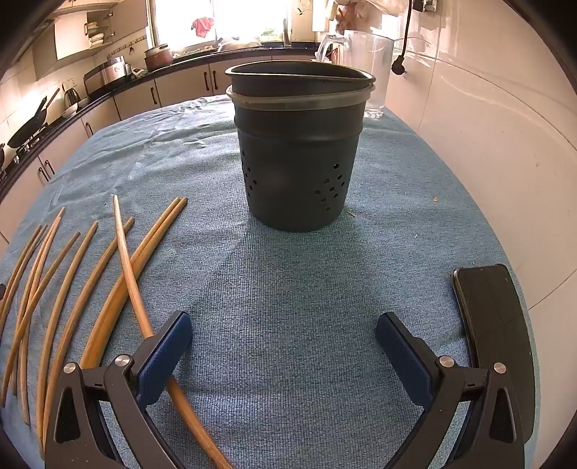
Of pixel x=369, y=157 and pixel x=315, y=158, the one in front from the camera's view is pixel x=315, y=158.
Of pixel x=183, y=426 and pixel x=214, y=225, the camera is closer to pixel x=183, y=426.
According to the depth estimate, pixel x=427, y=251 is 14 centimeters from the camera.
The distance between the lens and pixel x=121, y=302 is 12 centimeters.
